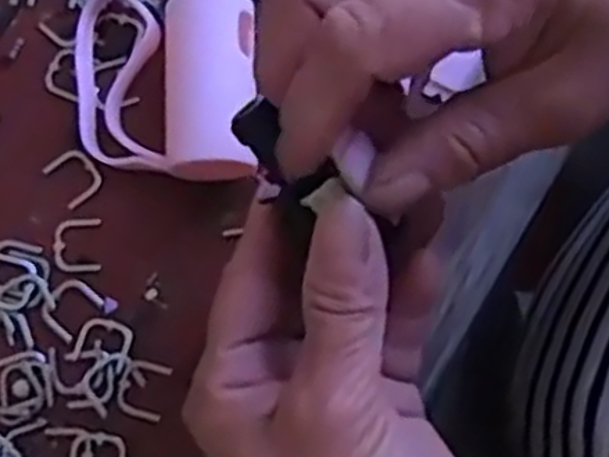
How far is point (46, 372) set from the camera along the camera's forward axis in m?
0.315

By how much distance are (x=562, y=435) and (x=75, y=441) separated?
167mm

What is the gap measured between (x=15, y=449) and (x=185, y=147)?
0.116m

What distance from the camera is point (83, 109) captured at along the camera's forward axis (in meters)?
0.329

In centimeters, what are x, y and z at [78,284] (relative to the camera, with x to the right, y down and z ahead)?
(-8.0, 1.9, 32.0)

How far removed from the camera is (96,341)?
1.041ft

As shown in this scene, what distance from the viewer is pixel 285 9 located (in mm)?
209

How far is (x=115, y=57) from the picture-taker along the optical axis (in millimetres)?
334

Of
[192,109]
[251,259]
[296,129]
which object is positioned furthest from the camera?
[192,109]

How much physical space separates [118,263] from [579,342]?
16.7cm

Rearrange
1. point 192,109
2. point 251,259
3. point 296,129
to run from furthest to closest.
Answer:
point 192,109
point 251,259
point 296,129

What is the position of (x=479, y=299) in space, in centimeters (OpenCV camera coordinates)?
(5.9, 2.4, 31.8)

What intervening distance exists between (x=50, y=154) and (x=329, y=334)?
154 mm

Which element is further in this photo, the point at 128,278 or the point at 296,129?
the point at 128,278

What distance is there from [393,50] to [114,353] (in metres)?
0.169

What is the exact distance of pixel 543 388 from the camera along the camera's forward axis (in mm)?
350

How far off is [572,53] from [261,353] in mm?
106

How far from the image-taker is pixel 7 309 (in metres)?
0.317

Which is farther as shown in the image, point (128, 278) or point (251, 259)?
point (128, 278)

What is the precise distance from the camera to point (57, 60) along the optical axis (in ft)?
1.093

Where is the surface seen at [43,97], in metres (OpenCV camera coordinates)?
(-0.096, -0.048, 0.331)

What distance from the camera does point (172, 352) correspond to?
0.317 m
